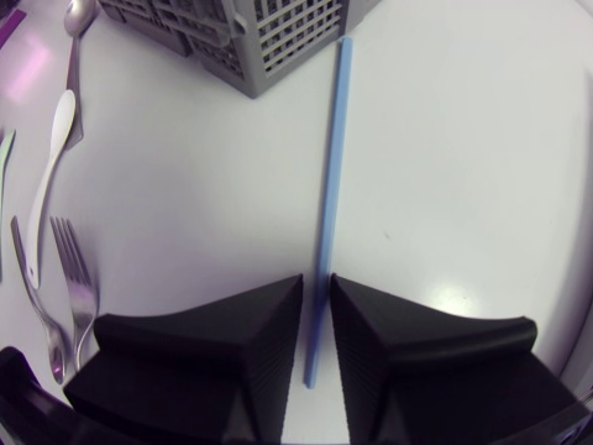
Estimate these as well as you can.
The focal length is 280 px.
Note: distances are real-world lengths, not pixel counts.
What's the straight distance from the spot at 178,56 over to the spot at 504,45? around 9.1 in
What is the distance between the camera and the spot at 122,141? around 5.2 in
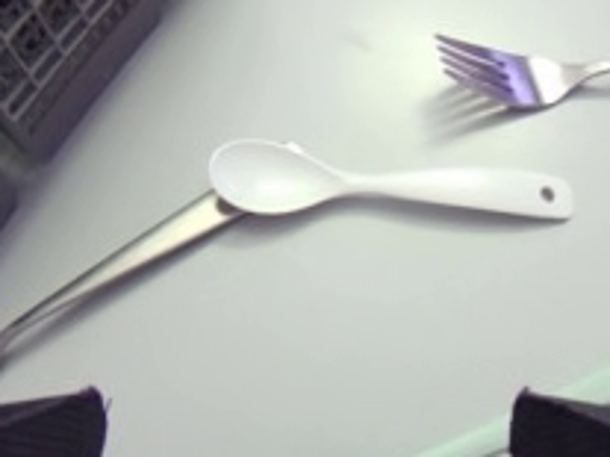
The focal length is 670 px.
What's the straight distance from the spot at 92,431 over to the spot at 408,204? around 6.3 in
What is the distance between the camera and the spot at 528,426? around 3.8 in
